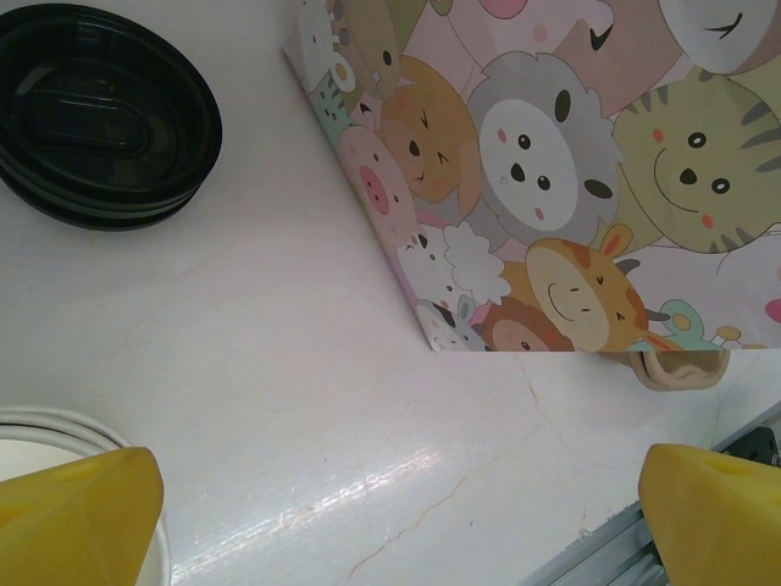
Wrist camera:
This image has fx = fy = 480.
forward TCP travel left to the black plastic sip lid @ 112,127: 5.9 inches.
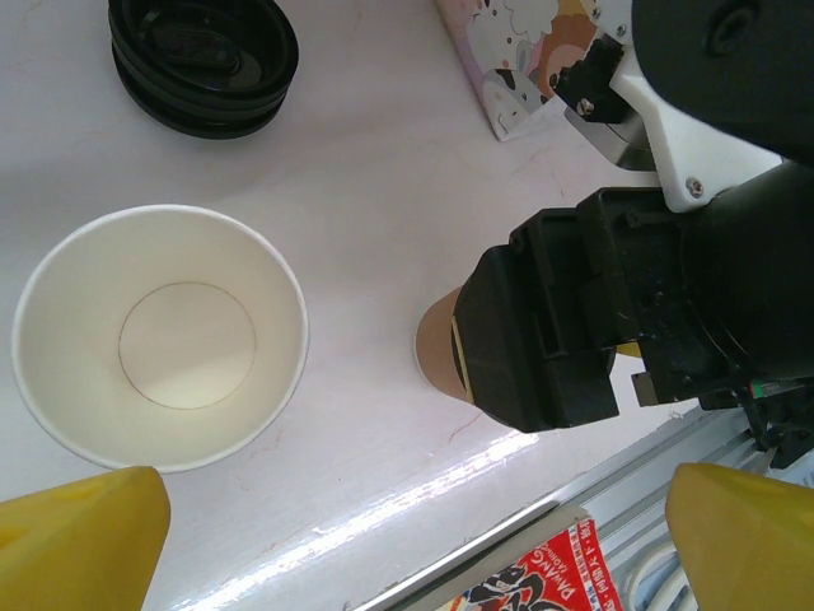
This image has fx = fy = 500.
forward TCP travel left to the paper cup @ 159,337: 5.5 inches.
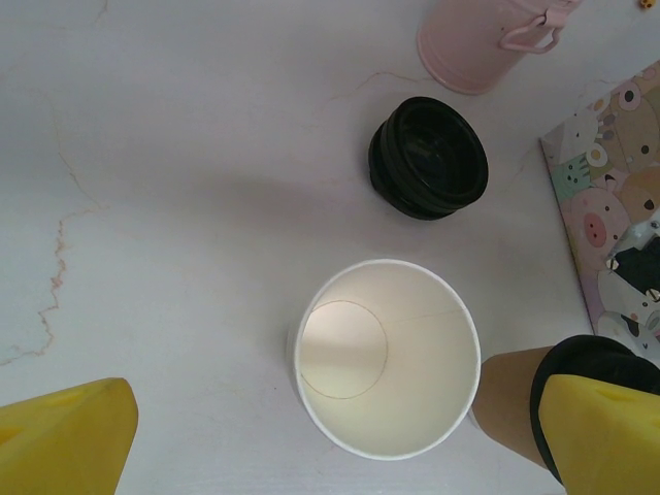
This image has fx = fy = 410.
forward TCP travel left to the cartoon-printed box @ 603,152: 9.7 inches.
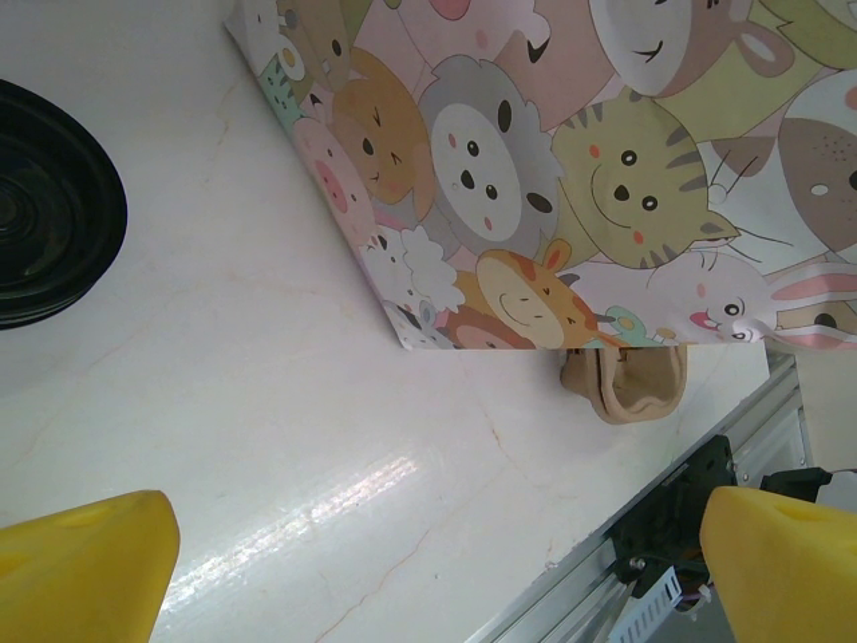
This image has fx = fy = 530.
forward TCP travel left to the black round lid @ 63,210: 5.5 inches.
